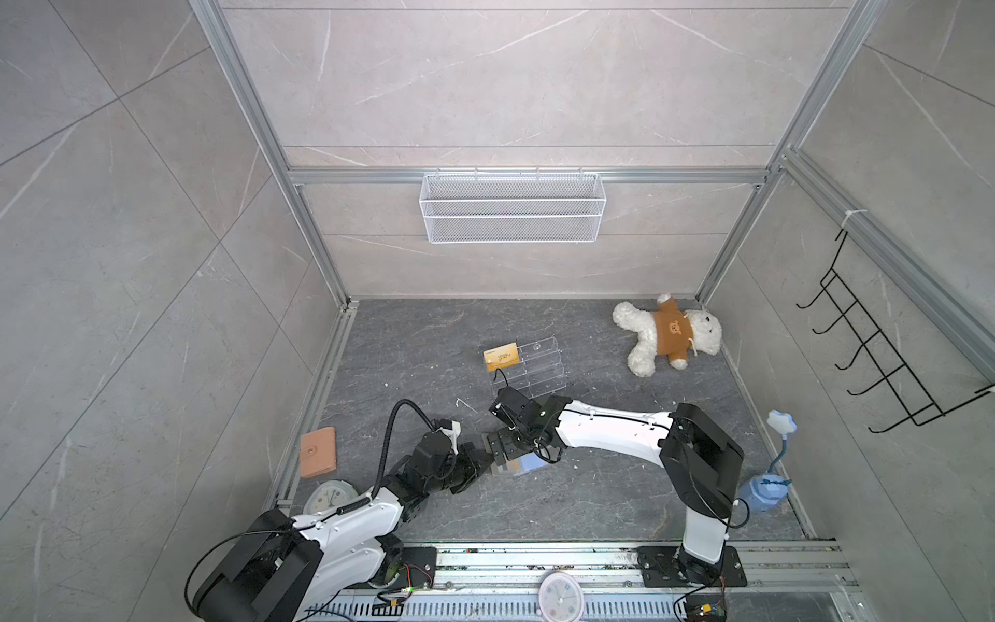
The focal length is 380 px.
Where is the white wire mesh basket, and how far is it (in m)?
(449, 214), 0.900 m
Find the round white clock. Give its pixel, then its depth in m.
(560, 596), 0.700 m
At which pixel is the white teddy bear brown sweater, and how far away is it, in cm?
(673, 335), 104.5 cm
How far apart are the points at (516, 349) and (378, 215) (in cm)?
53.0
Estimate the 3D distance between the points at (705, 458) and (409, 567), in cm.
59.2
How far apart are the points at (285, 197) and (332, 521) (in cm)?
81.3
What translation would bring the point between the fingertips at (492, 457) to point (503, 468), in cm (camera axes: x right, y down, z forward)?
2.6, 2.3, -0.5
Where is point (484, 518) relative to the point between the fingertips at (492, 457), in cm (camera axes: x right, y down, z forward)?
-1.5, 11.8, -3.9
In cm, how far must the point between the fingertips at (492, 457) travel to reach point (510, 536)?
16.1
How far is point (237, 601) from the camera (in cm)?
41.4
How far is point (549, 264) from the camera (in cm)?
117.8
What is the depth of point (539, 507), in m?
0.829
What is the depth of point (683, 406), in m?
0.515
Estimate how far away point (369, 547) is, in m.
0.615
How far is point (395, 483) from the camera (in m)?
0.656
